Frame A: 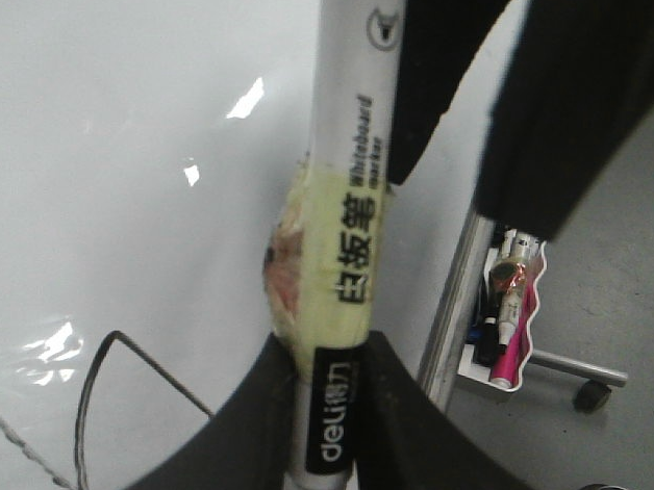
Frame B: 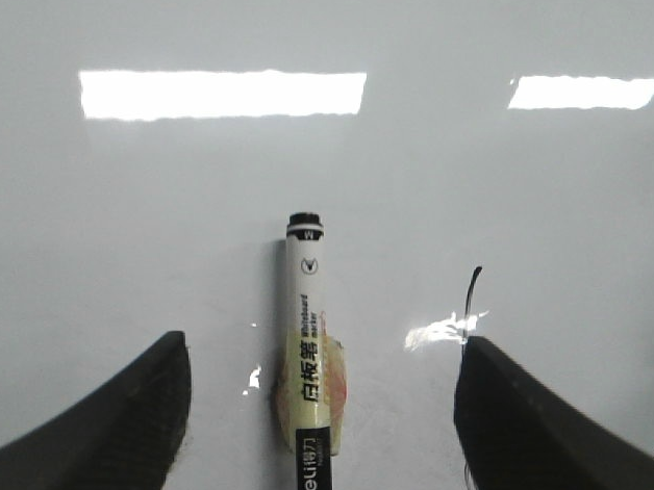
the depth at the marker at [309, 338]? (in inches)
7.4
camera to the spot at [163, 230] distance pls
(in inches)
7.8
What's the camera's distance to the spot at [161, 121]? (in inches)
7.9
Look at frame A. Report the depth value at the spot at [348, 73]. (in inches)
3.2
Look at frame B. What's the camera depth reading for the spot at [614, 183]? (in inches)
11.4
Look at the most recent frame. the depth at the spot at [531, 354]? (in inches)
9.9
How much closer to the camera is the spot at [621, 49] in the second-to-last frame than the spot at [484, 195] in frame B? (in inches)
7.3
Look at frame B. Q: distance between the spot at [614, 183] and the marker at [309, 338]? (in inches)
8.2
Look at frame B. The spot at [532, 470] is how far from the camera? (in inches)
3.2
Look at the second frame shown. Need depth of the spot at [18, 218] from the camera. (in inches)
7.1
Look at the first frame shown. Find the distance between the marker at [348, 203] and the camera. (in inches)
3.4
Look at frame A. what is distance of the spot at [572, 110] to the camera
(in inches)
3.1
